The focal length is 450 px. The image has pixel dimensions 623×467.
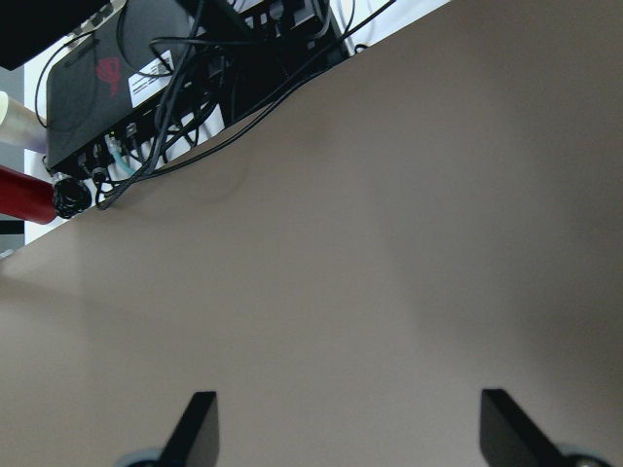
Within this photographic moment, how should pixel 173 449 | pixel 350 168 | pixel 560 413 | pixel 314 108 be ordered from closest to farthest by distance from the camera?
pixel 173 449
pixel 560 413
pixel 350 168
pixel 314 108

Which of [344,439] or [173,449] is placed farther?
[344,439]

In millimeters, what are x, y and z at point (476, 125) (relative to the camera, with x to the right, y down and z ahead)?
(121, -81, 334)

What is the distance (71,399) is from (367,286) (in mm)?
334

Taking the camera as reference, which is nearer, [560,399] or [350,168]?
[560,399]

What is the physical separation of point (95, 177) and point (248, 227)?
0.243m

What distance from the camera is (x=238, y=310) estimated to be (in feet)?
1.298

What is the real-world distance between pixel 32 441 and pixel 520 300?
0.489m

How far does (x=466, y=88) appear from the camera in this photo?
352 mm

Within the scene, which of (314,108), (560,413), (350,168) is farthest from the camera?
(314,108)

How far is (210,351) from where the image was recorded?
0.398 meters

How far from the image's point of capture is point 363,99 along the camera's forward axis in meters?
0.391

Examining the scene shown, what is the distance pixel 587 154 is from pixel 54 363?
529 millimetres

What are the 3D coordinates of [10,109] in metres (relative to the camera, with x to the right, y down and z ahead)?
(-0.410, -0.172, 0.612)

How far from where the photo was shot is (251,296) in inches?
15.50

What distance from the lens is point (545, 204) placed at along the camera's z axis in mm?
304

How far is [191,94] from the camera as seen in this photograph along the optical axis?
47.5cm

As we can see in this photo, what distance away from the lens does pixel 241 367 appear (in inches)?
14.92

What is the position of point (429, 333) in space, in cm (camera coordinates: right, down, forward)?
(8.2, 6.8, 31.7)

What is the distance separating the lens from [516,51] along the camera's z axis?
1.129ft

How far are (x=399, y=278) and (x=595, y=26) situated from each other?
234 mm

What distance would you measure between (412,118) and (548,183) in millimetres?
116
